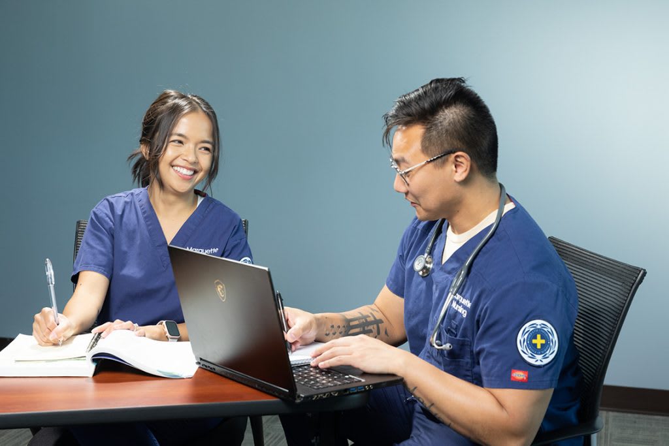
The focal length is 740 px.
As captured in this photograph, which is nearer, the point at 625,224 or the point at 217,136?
the point at 217,136

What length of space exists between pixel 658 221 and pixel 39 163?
9.36ft

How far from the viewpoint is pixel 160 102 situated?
215 centimetres

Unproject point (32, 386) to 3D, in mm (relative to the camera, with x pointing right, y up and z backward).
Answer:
(-545, -296, -1339)

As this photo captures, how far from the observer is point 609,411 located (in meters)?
3.18

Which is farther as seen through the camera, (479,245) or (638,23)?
(638,23)

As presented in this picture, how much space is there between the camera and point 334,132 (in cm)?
333

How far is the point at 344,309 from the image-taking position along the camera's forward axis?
11.2 feet

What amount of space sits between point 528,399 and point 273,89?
2303 mm

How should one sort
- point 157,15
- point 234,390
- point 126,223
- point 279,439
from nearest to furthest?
point 234,390
point 126,223
point 279,439
point 157,15

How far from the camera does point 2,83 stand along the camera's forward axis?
3.61 meters

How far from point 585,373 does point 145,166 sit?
1326mm

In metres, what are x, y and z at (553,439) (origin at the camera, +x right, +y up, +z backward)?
(0.42, -0.42, -1.42)

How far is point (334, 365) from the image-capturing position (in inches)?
54.3

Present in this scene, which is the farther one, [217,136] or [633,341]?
[633,341]

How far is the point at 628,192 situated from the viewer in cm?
309

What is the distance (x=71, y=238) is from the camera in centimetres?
362

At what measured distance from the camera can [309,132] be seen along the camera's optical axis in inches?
132

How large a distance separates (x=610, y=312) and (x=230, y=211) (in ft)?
3.61

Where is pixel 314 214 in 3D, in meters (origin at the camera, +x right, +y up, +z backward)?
(-0.09, 0.04, -3.39)

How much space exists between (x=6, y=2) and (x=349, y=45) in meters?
1.69

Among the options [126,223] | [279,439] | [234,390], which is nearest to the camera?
[234,390]

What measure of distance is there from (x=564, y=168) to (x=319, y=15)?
1.26 m
